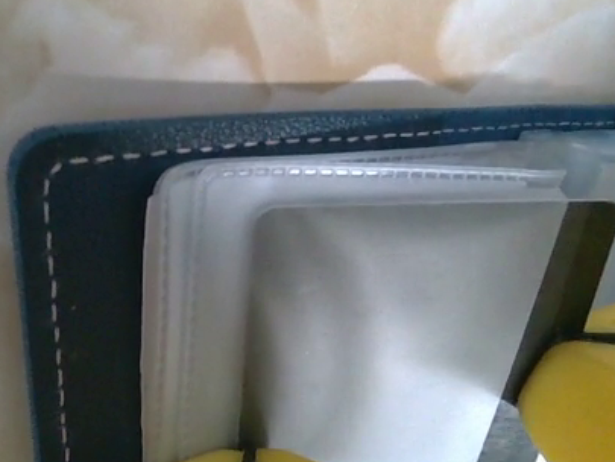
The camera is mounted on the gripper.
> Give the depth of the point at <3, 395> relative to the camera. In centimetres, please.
7.0cm.
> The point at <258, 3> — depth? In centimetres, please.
6.9cm.
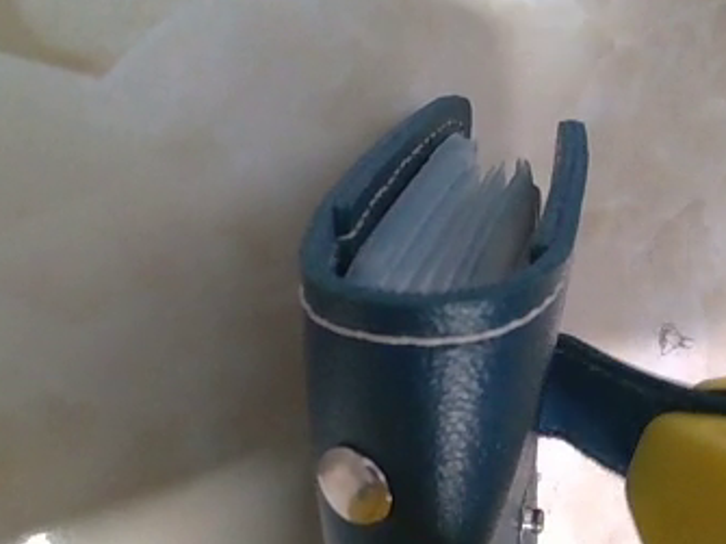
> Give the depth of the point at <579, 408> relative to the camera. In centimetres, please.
13.0cm.
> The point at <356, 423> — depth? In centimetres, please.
6.8cm.
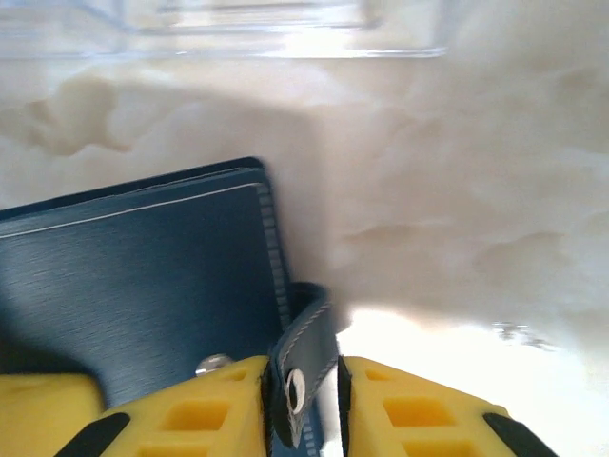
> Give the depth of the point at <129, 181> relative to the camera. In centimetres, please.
13.1cm.
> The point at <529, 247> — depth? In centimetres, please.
10.0cm.
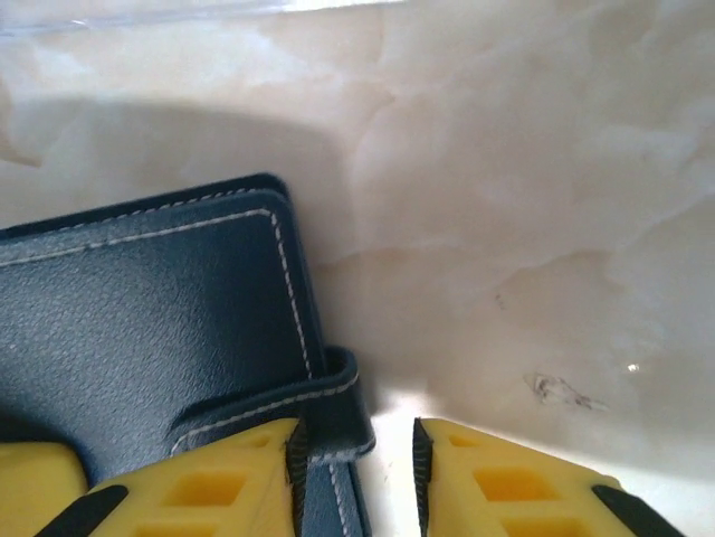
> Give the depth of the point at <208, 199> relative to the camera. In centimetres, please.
8.7cm.
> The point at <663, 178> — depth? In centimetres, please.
7.3cm.
